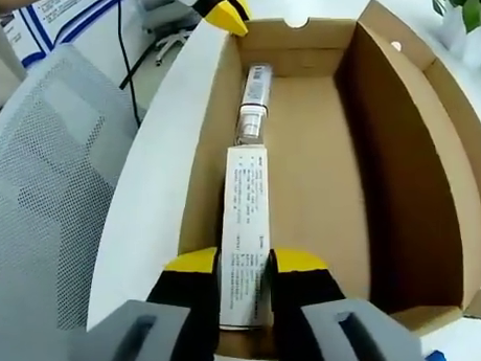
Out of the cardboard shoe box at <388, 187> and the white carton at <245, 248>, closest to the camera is the white carton.
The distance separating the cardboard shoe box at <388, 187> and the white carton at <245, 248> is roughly 13 centimeters.
